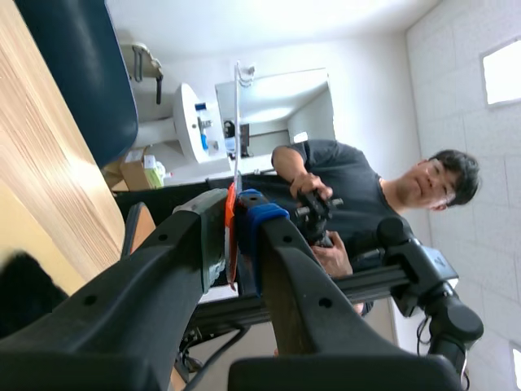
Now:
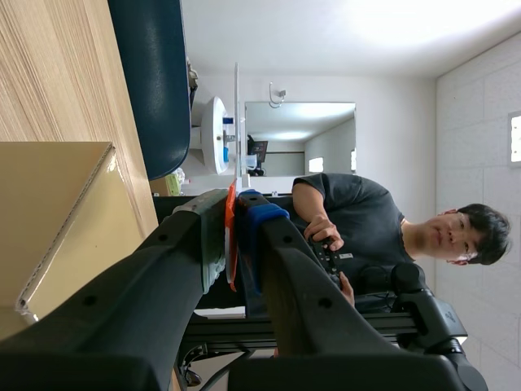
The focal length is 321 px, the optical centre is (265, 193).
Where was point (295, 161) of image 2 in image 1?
[279, 140]
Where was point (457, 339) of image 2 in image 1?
[449, 282]
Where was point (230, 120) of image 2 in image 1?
[203, 106]
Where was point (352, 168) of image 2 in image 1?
[335, 137]
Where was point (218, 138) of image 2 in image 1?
[193, 125]
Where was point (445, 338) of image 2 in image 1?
[437, 283]
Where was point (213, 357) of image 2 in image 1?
[209, 339]
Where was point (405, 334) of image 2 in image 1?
[398, 286]
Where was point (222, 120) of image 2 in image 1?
[195, 107]
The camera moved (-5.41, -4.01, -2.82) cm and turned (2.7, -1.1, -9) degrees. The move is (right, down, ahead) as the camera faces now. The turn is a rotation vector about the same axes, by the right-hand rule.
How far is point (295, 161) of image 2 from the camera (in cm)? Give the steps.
Match in image 1: (279, 140)
Lens distortion: small
Corrected for the turn = (279, 140) rotated by (-2.7, 1.1, 9) degrees = (292, 159)
Disparity in x = 292 − 295 = -3 px, too small to triangulate
Depth by eye ≈ 332.7 cm
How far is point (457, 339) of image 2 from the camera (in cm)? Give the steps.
Match in image 1: (449, 282)
Lens distortion: small
Corrected for the turn = (449, 282) rotated by (-2.7, 1.1, 9) degrees = (442, 329)
Disparity in x = 442 − 457 = -15 px
Pixels from centre = 442 − 265 = 177 px
Depth = (focal length × move right − pixels from centre × move ahead) / disparity = (321 × (-5.41) − 177 × (-2.82)) / (-15) = (-1736.61 − (-499.14)) / (-15) = -1237.47 / (-15) = 82.5 cm
